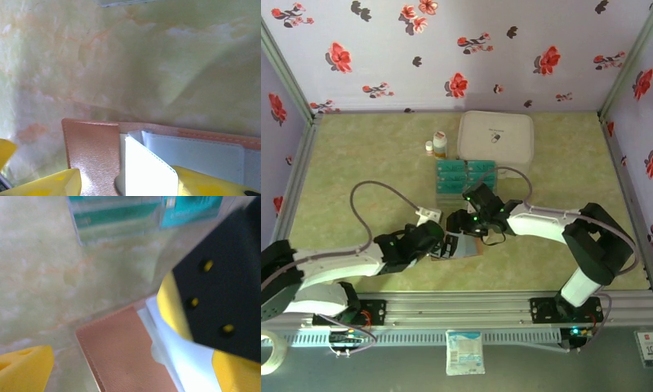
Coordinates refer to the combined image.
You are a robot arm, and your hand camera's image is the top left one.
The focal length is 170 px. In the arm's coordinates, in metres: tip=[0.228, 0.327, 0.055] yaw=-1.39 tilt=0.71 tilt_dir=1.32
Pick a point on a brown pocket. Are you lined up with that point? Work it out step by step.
Brown pocket: at (94, 165)
Where the gripper would land if lowered straight down: (143, 160)
Error right in the image ≈ -0.054 m
Error up in the image ≈ -0.022 m
Image right, in the arm's axes = (cos(yaw), sin(yaw)) = (cos(-1.39), sin(-1.39)) = (0.180, -0.984)
Image up, in the arm's axes = (-sin(yaw), cos(yaw)) = (0.984, 0.180)
Move = error right × image right + error up × image up = -0.054 × (0.180, -0.984) + (-0.022) × (0.984, 0.180) = (-0.031, 0.049) m
Target = tip + move = (0.228, 0.327) + (-0.031, 0.049) = (0.197, 0.376) m
Length of the move = √((-0.031)² + 0.049²) = 0.058 m
Lined up (within 0.02 m)? 0.058 ≥ 0.02, so no
